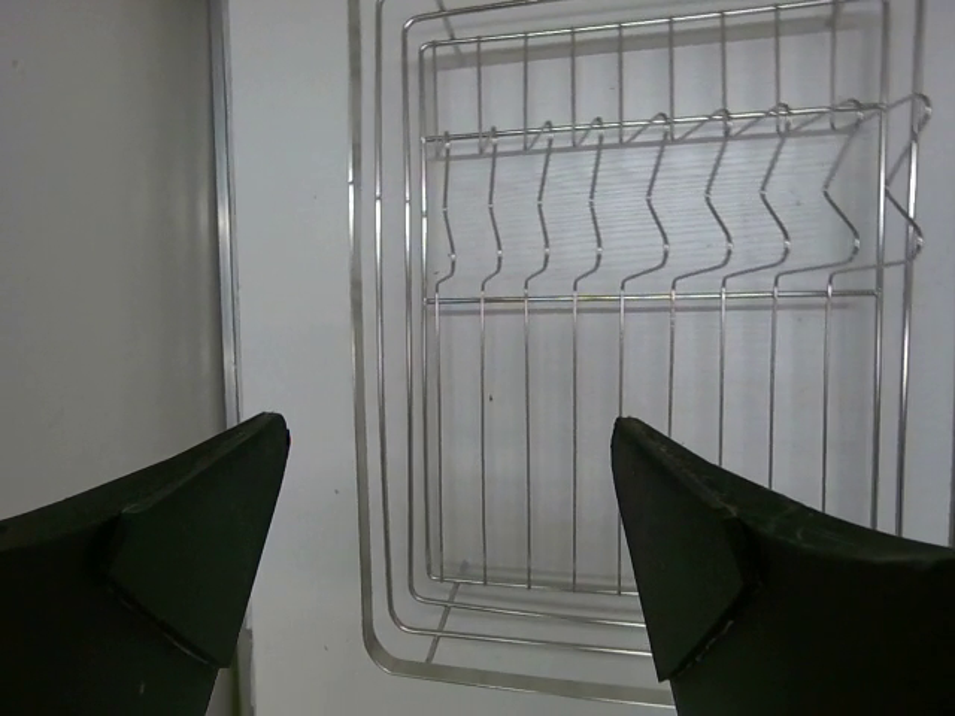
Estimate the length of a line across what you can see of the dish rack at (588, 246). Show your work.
Physical size ≈ 37.4 cm
Edge pixels: (355, 357), (926, 343)
Apparent size = √((926 − 355)² + (357 − 343)²) = 571 px
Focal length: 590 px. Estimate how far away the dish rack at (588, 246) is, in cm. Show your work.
Distance from the camera = focal length × physical size / apparent size = 590 × 37.4 / 571 = 38.6 cm
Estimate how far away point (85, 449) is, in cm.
36.5
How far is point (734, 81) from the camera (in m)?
0.371
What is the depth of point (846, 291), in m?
0.363
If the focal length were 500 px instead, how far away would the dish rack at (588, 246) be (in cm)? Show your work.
Distance from the camera = focal length × physical size / apparent size = 500 × 37.4 / 571 = 32.7 cm
